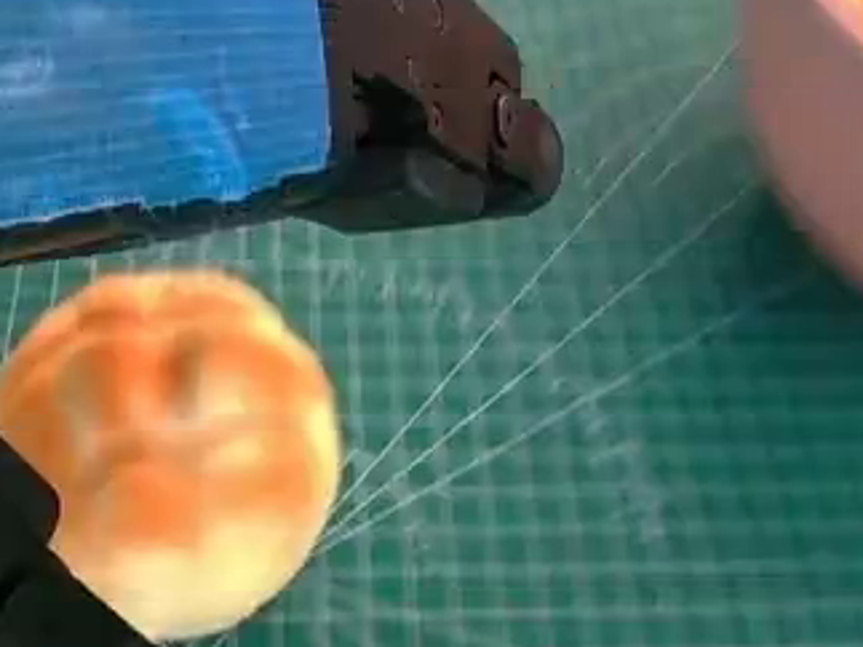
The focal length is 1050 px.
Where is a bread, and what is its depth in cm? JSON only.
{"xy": [166, 399], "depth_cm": 19.6}
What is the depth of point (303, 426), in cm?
20.5
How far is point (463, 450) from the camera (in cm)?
24.9
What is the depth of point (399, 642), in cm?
22.3
